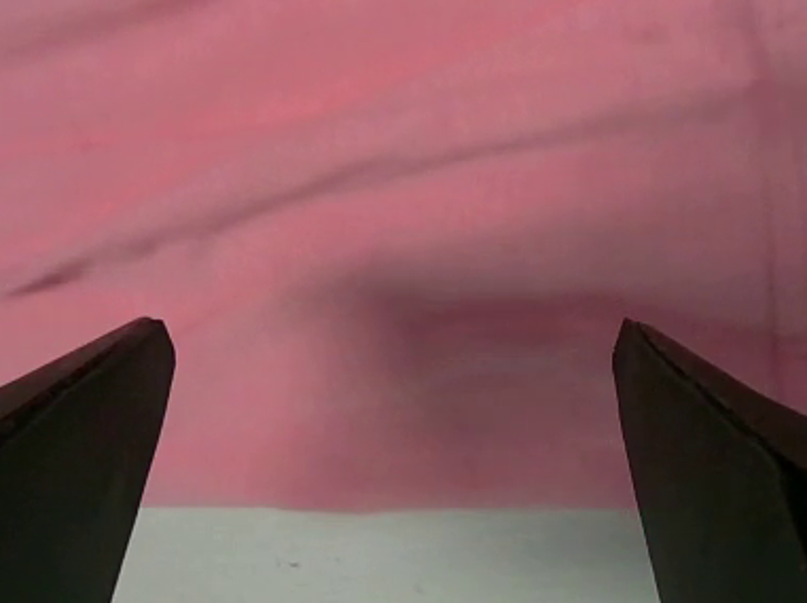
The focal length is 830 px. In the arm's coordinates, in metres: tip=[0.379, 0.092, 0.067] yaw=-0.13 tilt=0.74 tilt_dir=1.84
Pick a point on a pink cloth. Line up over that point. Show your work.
Pink cloth: at (386, 58)
Going straight down, the gripper lands at: (469, 278)
Error right in the picture: about -0.020 m
Error up in the picture: about 0.050 m
Picture right, in the arm's axes = (cos(yaw), sin(yaw)) = (cos(-0.13), sin(-0.13)) = (0.992, -0.130)
Picture up, in the arm's axes = (-sin(yaw), cos(yaw)) = (0.130, 0.992)
Move = error right * picture right + error up * picture up = -0.020 * (0.992, -0.130) + 0.050 * (0.130, 0.992) = (-0.013, 0.052) m
Target = tip + move = (0.379, 0.092) + (-0.013, 0.052) = (0.366, 0.144) m
Length of the move = sqrt((-0.013)^2 + 0.052^2) = 0.054 m
Already lined up (within 0.02 m)? 0.054 >= 0.02, so no
